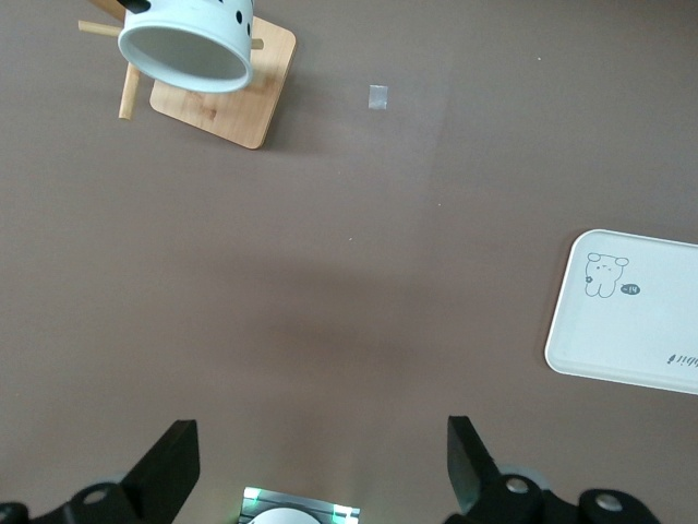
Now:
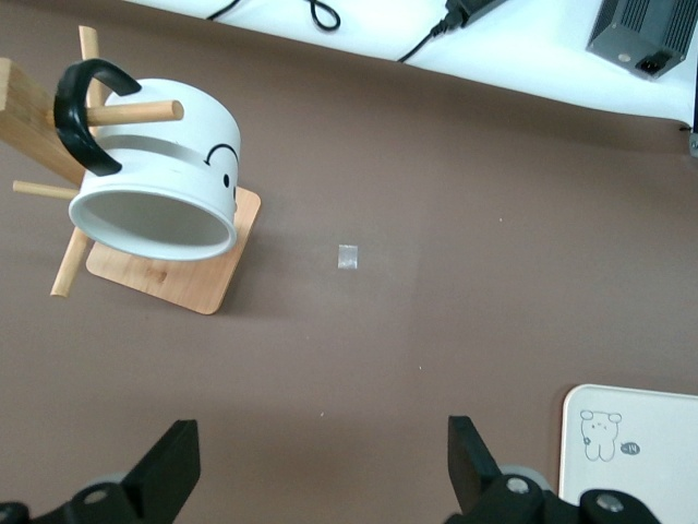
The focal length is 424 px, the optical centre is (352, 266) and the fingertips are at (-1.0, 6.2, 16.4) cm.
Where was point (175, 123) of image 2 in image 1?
out of view
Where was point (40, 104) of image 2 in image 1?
out of view
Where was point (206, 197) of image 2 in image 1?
[221, 32]
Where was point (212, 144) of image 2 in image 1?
out of view
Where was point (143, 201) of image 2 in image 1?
[171, 36]
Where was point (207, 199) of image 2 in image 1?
[222, 34]
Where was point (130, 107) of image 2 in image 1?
out of view
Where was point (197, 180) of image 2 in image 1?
[212, 17]
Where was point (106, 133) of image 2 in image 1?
out of view
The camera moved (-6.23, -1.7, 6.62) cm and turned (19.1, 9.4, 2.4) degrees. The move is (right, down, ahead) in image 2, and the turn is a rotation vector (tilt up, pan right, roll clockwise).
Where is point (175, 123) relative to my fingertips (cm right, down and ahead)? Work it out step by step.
Match in image 1: out of view, so can't triangulate
Estimated depth ≈ 24.8 cm
Right of the camera ≈ -10.5 cm
Down from the camera ≈ -8.4 cm
Offset = (right, down, depth) - fingertips = (-10.5, -8.4, 24.8) - (-1.0, 6.2, 16.4) = (-9.5, -14.6, 8.4) cm
Would the fingertips close on that exact spot? no
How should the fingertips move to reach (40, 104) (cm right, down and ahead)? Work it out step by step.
Match in image 1: out of view, so can't triangulate
Estimated depth ≈ 21.4 cm
Right of the camera ≈ -15.9 cm
Down from the camera ≈ -8.3 cm
Offset = (right, down, depth) - fingertips = (-15.9, -8.3, 21.4) - (-1.0, 6.2, 16.4) = (-14.9, -14.5, 5.0) cm
Would the fingertips close on that exact spot? no
